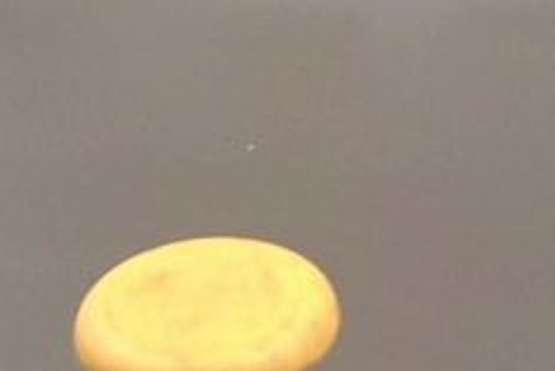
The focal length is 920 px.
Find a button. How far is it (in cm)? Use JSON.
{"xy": [209, 327], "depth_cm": 12.7}
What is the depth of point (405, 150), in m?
0.358
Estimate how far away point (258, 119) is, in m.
0.393
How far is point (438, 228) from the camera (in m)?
0.303
